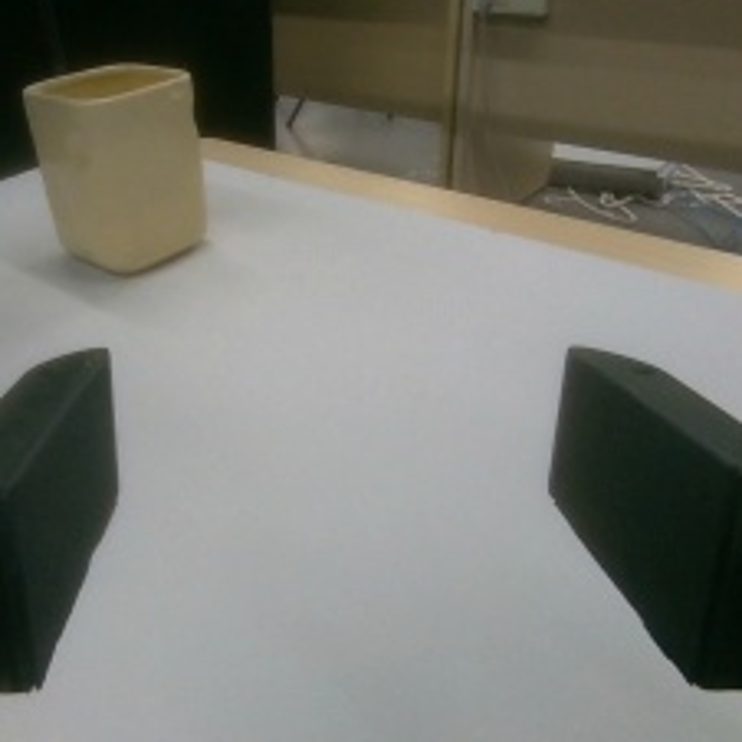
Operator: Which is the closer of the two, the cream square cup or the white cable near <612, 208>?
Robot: cream square cup
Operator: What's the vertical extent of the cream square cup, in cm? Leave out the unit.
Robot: 10.5
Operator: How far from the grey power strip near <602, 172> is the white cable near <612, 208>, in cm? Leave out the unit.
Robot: 16.3
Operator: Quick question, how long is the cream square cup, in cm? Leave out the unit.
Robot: 13.6
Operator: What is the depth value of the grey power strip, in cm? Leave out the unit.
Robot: 208.7
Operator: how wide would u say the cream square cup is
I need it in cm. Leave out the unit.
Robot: 9.2
